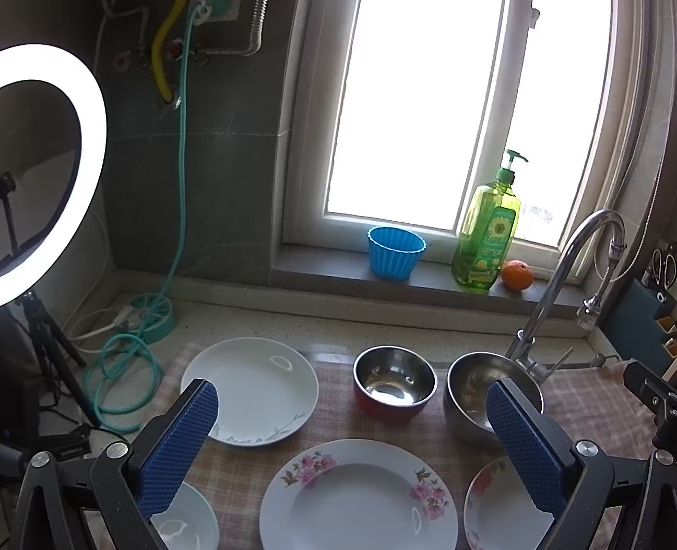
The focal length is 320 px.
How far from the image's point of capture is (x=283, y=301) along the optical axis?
0.598 metres

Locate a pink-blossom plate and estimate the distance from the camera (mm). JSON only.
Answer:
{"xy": [358, 520], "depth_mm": 266}

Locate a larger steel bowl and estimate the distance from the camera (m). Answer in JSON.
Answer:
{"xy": [468, 394], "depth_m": 0.391}

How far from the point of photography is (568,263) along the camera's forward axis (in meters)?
0.382

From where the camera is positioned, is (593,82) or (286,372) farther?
(593,82)

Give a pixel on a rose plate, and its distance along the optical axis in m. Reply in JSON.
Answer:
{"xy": [499, 520], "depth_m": 0.265}

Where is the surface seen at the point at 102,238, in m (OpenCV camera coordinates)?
(-0.476, -0.079, 0.517)

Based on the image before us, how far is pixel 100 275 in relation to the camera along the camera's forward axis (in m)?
0.519

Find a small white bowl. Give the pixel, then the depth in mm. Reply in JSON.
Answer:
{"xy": [189, 530], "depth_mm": 223}

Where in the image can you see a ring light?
(19, 175)

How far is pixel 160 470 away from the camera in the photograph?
6.6 cm

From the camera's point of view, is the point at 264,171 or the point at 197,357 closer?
the point at 197,357

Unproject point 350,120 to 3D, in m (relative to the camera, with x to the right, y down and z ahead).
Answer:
(0.021, -0.305, 0.580)

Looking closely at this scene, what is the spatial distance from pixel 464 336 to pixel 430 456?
0.322 m

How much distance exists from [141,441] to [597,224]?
0.537 meters

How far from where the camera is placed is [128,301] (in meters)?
0.523

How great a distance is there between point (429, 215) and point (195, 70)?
0.549 metres

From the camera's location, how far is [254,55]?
386 mm

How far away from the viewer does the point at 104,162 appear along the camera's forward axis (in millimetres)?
461

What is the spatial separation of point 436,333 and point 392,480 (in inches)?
14.09

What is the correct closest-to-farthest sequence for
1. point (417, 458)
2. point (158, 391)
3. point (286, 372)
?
point (417, 458) → point (158, 391) → point (286, 372)

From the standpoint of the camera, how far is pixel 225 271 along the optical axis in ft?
1.913
